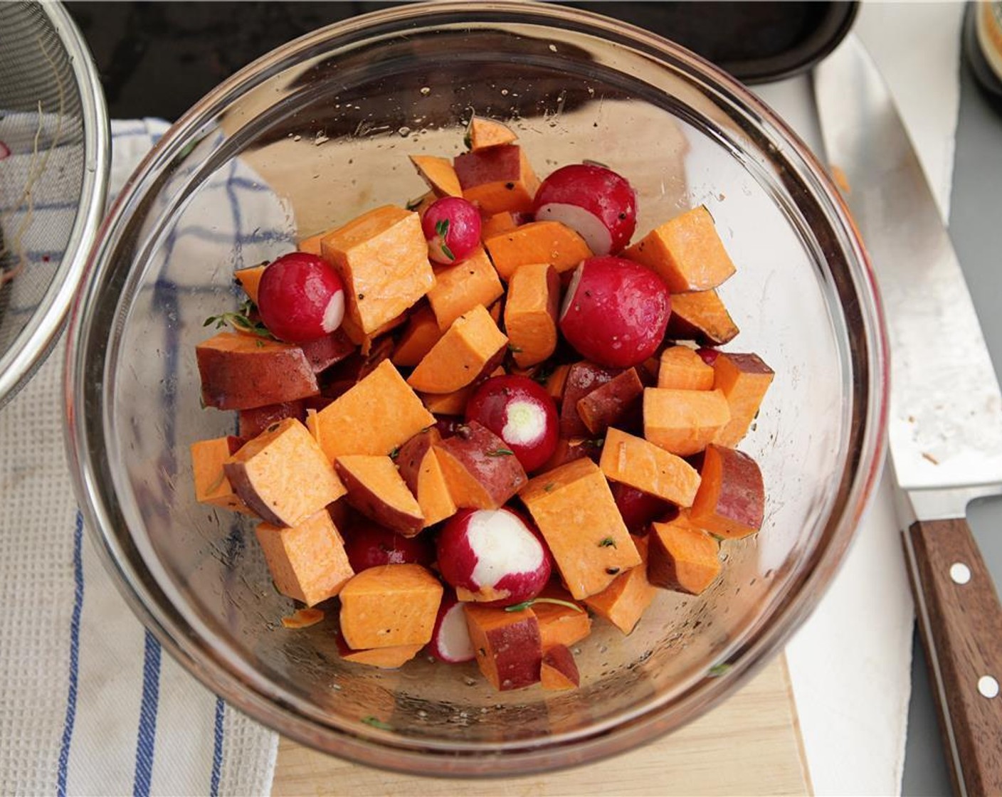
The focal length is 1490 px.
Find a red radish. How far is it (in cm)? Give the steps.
Location: (493, 556)
Edge pixels: (441, 534), (546, 581)
Size in the image = sqrt((546 - 441)^2 + (581 - 534)^2) = 115 px
Physical size ≈ 3.2 cm
Distance = focal length * physical size / size in the image = 1490 * 3.2 / 115 = 41.5 cm
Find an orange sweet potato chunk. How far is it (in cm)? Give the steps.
Location: (580, 526)
Edge pixels: (555, 468), (607, 586)
Size in the image = sqrt((607 - 555)^2 + (586 - 468)^2) = 129 px
Physical size ≈ 3.6 cm
Distance = focal length * physical size / size in the image = 1490 * 3.6 / 129 = 41.6 cm
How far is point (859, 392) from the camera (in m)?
0.444
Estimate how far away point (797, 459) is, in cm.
45.2
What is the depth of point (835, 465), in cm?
44.0
